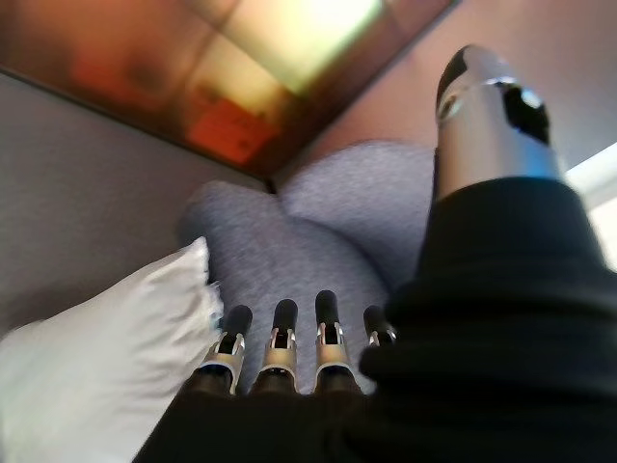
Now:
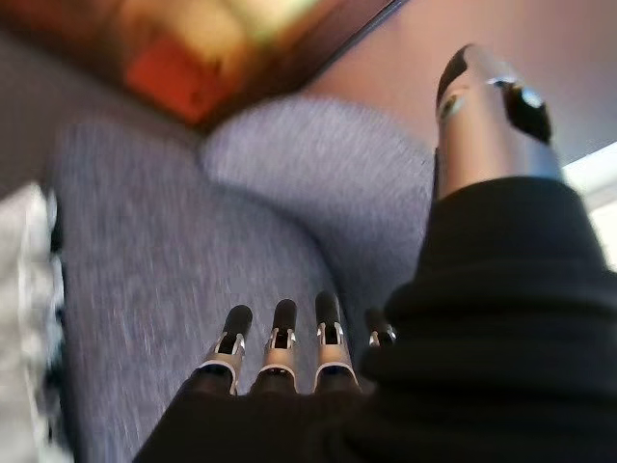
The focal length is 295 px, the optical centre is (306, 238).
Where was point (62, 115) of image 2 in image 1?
[151, 175]
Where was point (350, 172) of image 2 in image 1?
[393, 194]
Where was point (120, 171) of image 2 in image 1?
[240, 219]
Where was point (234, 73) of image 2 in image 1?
[276, 121]
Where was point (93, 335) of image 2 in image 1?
[251, 333]
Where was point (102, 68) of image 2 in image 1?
[172, 132]
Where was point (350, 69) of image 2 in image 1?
[373, 102]
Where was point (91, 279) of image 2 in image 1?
[242, 296]
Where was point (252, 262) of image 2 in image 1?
[329, 276]
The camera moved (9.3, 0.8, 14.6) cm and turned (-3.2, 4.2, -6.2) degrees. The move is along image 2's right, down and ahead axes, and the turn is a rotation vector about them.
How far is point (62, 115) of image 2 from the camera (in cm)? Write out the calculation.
Match in image 1: (151, 175)
Lens distortion: small
Without the rotation = (151, 175) rotated by (3.2, -4.2, 6.2) degrees = (129, 136)
Shift in x = 129 - 62 = 67 px
Pixels from centre = 129 - 306 = -177 px
Depth = (focal length * move right - pixels from centre * move ahead) / shift = (295 * 9.3 - (-177) * 14.6) / 67 = (2743.5 - (-2584.2)) / 67 = 5327.7 / 67 = 79.5 cm
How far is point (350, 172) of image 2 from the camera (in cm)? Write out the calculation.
Match in image 1: (393, 194)
Lens distortion: small
Without the rotation = (393, 194) rotated by (3.2, -4.2, 6.2) degrees = (376, 186)
Shift in x = 376 - 350 = 26 px
Pixels from centre = 376 - 306 = 70 px
Depth = (focal length * move right - pixels from centre * move ahead) / shift = (295 * 9.3 - 70 * 14.6) / 26 = (2743.5 - 1022) / 26 = 1721.5 / 26 = 66.2 cm
